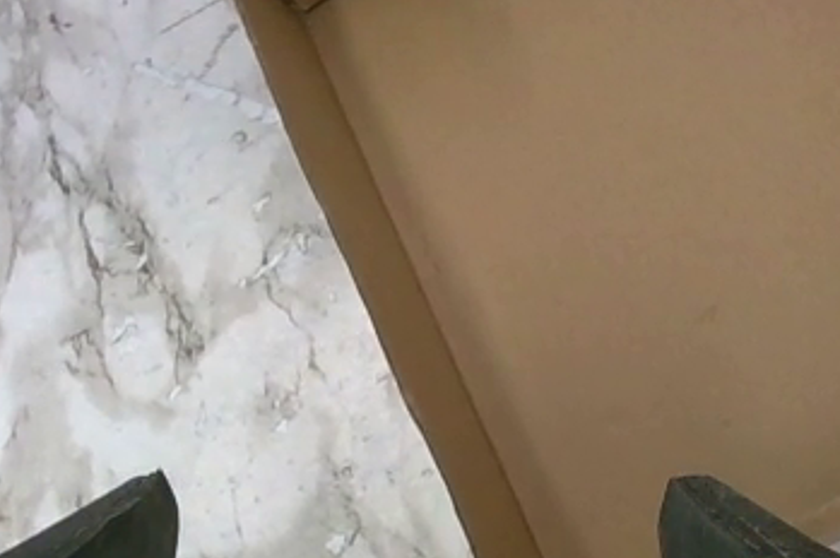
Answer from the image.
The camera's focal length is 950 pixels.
Test item: indicate whether the box @ <768, 145> is located left or right of the gripper.
1) right 2) left
1

if the hand moves 0.09 m straight ahead, does it still fall short of the box @ <768, 145>
1) No 2) Yes
2

